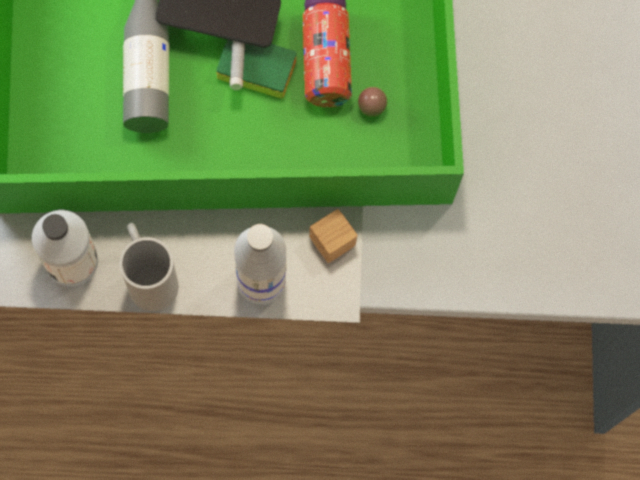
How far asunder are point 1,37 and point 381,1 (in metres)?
0.519

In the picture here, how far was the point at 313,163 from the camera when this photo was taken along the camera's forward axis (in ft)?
6.155

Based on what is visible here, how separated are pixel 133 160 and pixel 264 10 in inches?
10.50

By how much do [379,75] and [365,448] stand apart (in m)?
0.903

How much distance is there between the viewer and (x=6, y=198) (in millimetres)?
1788

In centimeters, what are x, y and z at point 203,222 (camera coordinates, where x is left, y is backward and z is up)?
(15.4, -185.0, 2.3)

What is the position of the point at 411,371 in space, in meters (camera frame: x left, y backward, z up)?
(-0.171, -2.630, -0.246)

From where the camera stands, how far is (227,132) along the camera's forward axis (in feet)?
6.185

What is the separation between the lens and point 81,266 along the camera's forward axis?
1758 mm

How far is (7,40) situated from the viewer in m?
1.881

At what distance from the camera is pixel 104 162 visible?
73.51 inches

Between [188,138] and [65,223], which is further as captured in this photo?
[188,138]

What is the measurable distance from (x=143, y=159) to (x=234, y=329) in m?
0.824

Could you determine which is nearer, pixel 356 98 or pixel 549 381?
pixel 356 98

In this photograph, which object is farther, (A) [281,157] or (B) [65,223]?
(A) [281,157]

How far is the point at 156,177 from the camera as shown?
1739 millimetres

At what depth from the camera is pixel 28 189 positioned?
1758 millimetres
